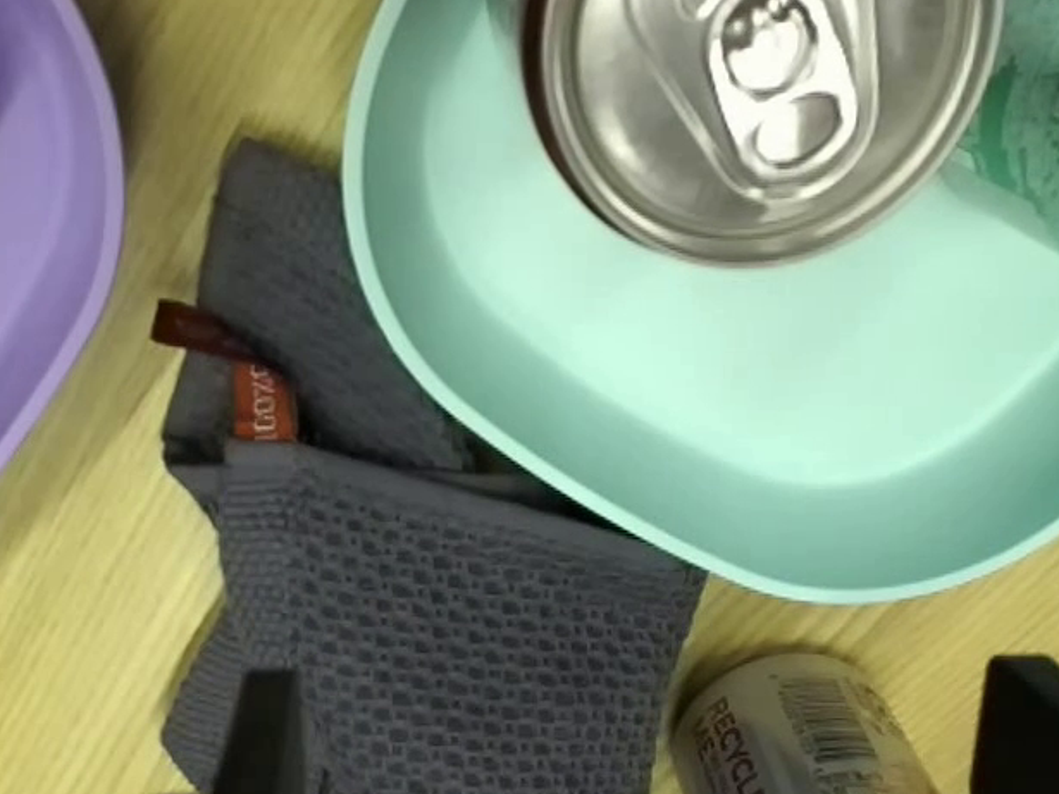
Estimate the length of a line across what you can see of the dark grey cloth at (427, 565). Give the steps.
Real size ≈ 11.0 cm
Edge pixels: (219, 555), (704, 580)
Size in the image = √((704 − 219)² + (580 − 555)²) = 486 px
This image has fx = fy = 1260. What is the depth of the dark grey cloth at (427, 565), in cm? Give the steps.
Depth = focal length × real size / size in the image = 1260 × 11.0 / 486 = 28.5 cm
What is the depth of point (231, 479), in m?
0.27
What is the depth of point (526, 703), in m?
0.28
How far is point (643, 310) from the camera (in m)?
0.28
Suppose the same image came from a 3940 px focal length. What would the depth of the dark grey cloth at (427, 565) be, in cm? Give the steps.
Depth = focal length × real size / size in the image = 3940 × 11.0 / 486 = 89.2 cm
